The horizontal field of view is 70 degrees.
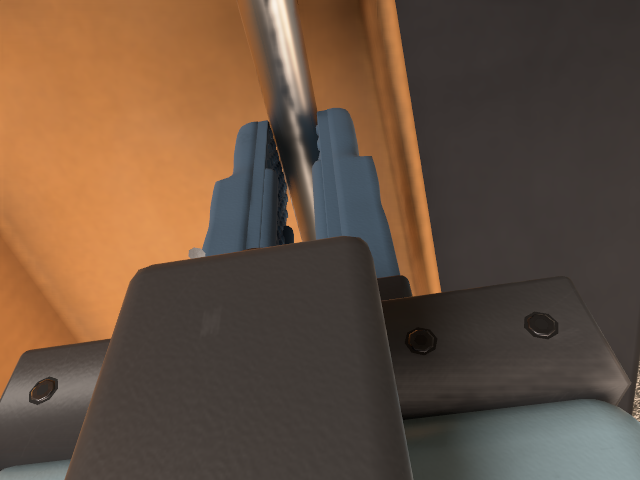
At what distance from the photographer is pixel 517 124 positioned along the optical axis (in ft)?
0.803

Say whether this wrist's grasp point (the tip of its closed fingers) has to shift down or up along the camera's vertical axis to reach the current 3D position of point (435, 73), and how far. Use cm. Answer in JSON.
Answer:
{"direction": "up", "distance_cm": 5.4}

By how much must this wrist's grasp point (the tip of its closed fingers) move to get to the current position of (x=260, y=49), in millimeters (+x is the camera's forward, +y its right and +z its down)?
(-30, -10, -22)

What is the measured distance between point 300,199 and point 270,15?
6.3 centimetres

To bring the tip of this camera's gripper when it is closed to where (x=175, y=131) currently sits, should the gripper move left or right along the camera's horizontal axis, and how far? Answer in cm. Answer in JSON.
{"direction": "left", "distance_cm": 7.0}

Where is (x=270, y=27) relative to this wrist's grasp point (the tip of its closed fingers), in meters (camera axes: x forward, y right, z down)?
(-0.035, -0.007, -0.026)

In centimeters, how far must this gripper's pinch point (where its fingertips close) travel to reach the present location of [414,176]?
4.2

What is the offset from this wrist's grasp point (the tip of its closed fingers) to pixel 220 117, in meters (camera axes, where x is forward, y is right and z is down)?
(0.082, -0.045, -0.033)

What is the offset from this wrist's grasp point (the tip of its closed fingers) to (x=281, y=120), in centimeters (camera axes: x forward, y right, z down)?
(-1.5, -0.5, -0.7)

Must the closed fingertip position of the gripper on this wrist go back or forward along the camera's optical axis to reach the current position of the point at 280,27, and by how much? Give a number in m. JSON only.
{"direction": "back", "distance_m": 0.034}

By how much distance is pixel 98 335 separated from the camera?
0.314m

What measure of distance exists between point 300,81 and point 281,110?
0.010 meters

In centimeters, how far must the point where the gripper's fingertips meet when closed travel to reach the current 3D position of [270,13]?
4.7

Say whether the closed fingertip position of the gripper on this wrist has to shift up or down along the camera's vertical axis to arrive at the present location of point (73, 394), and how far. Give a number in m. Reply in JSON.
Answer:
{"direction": "down", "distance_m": 0.055}

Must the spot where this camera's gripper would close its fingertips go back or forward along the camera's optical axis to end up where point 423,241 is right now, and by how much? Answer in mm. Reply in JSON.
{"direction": "forward", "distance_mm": 22}

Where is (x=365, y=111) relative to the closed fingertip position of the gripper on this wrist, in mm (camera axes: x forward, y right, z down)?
(81, 30, -36)

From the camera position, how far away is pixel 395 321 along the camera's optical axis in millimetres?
72

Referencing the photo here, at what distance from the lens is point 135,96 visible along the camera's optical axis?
0.231 meters

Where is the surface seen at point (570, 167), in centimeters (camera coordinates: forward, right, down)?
(25.8, 14.2, -4.1)
